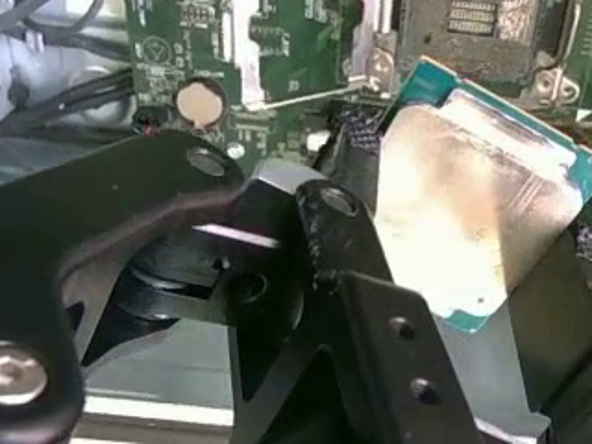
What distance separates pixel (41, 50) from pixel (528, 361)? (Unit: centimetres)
It's about 29.1 cm.

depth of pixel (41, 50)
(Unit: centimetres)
The depth is 35.6 cm.

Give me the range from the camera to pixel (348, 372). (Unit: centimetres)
I'd say 8.0 cm.

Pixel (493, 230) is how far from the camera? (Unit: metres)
Approximately 0.144 m.

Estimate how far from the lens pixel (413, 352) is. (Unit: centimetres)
8.2 cm or so.

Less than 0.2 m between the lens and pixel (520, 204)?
yes

